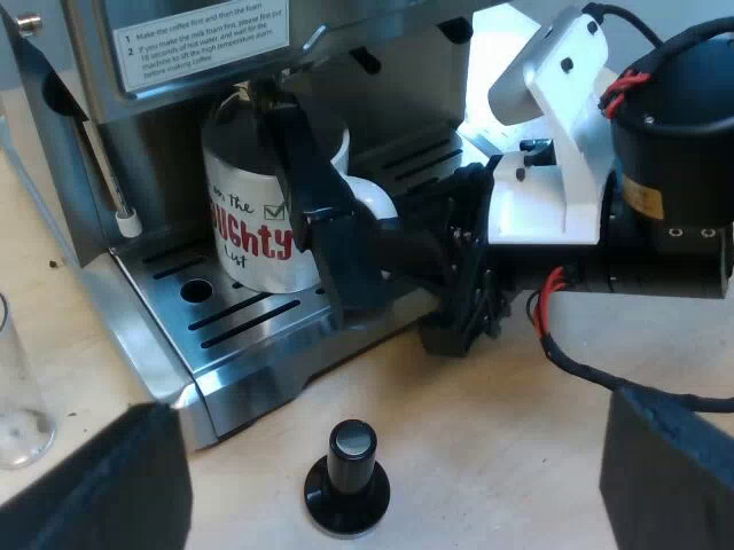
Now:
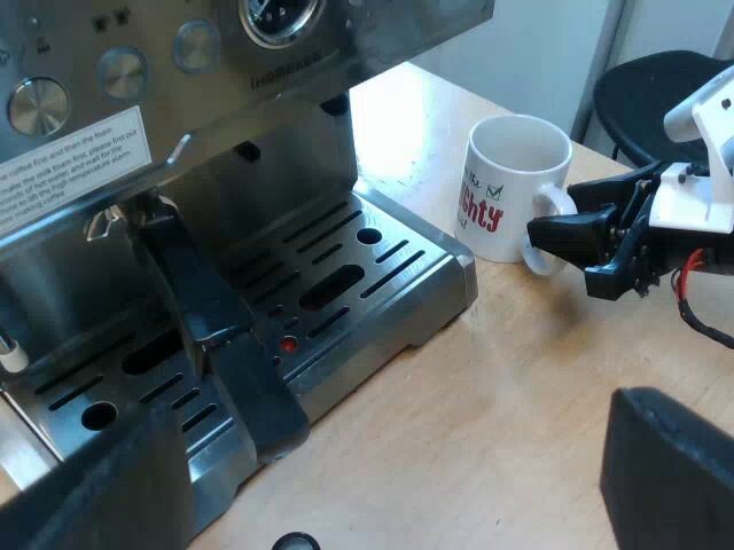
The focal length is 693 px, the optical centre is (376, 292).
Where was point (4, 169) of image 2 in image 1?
[166, 22]
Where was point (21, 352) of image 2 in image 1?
[137, 220]
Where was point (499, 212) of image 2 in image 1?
hidden
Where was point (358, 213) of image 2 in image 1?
[458, 152]
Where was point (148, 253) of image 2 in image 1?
[269, 135]
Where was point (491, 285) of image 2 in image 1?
hidden
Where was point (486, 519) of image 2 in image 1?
[534, 456]
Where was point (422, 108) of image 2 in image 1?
hidden
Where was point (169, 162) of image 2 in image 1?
[304, 48]
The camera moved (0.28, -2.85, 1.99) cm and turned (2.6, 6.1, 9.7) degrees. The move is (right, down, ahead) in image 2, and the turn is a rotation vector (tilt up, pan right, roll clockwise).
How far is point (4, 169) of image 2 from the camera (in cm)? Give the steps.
Match in image 1: (166, 22)
Lens distortion: small
Without the rotation = (166, 22) rotated by (-2.6, -6.1, -9.7) degrees = (45, 93)
Parallax in y = 93 - 169 = -76 px
Pixels from centre = 93 - 292 = -199 px
Depth = (focal length · move down - pixels from centre · move ahead) / parallax = (693 · (-2.85) - (-199) · 1.99) / (-76) = (-1975.05 - (-396.01)) / (-76) = -1579.04 / (-76) = 20.8 cm
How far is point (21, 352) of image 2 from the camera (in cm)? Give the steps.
Match in image 1: (137, 220)
Lens distortion: small
Without the rotation = (137, 220) rotated by (-2.6, -6.1, -9.7) degrees = (45, 298)
Parallax in y = 298 - 352 = -54 px
Pixels from centre = 298 - 292 = 6 px
Depth = (focal length · move down - pixels from centre · move ahead) / parallax = (693 · (-2.85) - 6 · 1.99) / (-54) = (-1975.05 - 11.94) / (-54) = -1986.99 / (-54) = 36.8 cm
